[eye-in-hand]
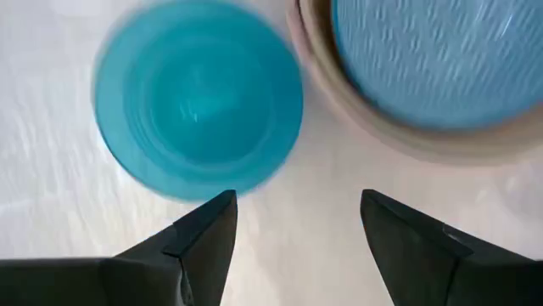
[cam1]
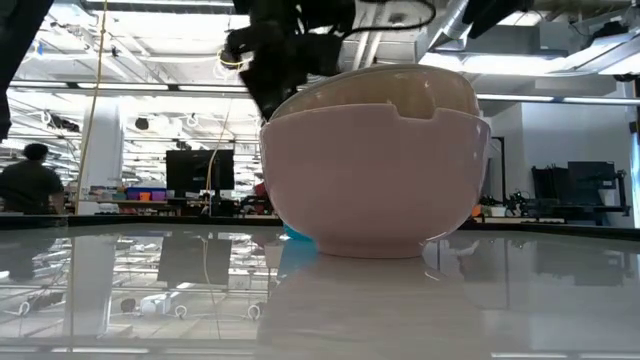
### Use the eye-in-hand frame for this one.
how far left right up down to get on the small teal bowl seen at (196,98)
left 6.0 centimetres, up 3.0 centimetres

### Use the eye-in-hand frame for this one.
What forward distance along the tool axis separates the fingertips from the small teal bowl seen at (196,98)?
8.1 centimetres

